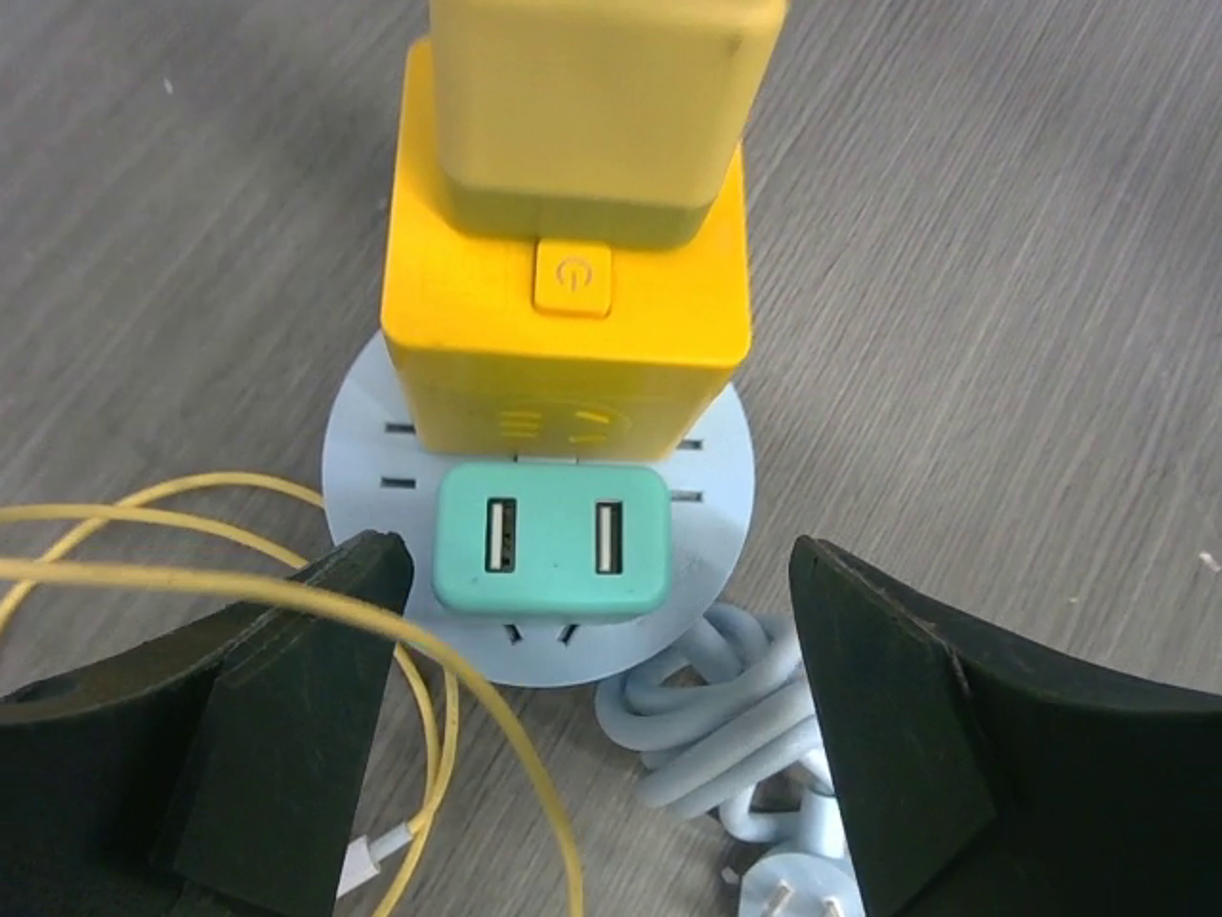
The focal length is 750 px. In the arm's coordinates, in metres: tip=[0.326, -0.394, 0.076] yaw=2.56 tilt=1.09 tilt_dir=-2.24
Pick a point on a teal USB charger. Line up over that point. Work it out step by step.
Teal USB charger: pixel (541, 543)
Going straight down, the gripper lands at: (596, 554)
Offset right in the image ≈ -0.013 m
Offset up in the image ≈ 0.000 m
Image right, in the arm's axes = (cos(yaw), sin(yaw)) = (cos(2.56), sin(2.56)) = (-0.836, 0.549)
Image up, in the arm's axes = (-sin(yaw), cos(yaw)) = (-0.549, -0.836)
Move = offset right * image right + offset up * image up = -0.013 * (-0.836, 0.549) + 0.000 * (-0.549, -0.836) = (0.011, -0.007) m
Goal = tip + move = (0.326, -0.394) + (0.011, -0.007) = (0.337, -0.401) m
Distance to move = sqrt(0.011^2 + (-0.007)^2) = 0.013 m
Lined up already (within 0.02 m)? 0.013 < 0.02, so yes
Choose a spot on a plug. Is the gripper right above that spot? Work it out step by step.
Plug: pixel (791, 883)
Going straight down, the gripper lands at: (596, 554)
Offset right in the image ≈ 0.054 m
Offset up in the image ≈ -0.076 m
Image right, in the arm's axes = (cos(yaw), sin(yaw)) = (cos(2.56), sin(2.56)) = (-0.836, 0.549)
Image up, in the arm's axes = (-sin(yaw), cos(yaw)) = (-0.549, -0.836)
Move = offset right * image right + offset up * image up = 0.054 * (-0.836, 0.549) + (-0.076) * (-0.549, -0.836) = (-0.003, 0.093) m
Goal = tip + move = (0.326, -0.394) + (-0.003, 0.093) = (0.323, -0.301) m
Distance to move = sqrt((-0.003)^2 + 0.093^2) = 0.093 m
Lined up (within 0.02 m)? 0.093 >= 0.02, so no
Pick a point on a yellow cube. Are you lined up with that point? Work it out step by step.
Yellow cube: pixel (558, 348)
Going straight down, the gripper lands at: (596, 554)
Offset right in the image ≈ -0.012 m
Offset up in the image ≈ 0.028 m
Image right, in the arm's axes = (cos(yaw), sin(yaw)) = (cos(2.56), sin(2.56)) = (-0.836, 0.549)
Image up, in the arm's axes = (-sin(yaw), cos(yaw)) = (-0.549, -0.836)
Move = offset right * image right + offset up * image up = -0.012 * (-0.836, 0.549) + 0.028 * (-0.549, -0.836) = (-0.005, -0.030) m
Goal = tip + move = (0.326, -0.394) + (-0.005, -0.030) = (0.321, -0.424) m
Distance to move = sqrt((-0.005)^2 + (-0.030)^2) = 0.030 m
Lined up (within 0.02 m)? 0.030 >= 0.02, so no
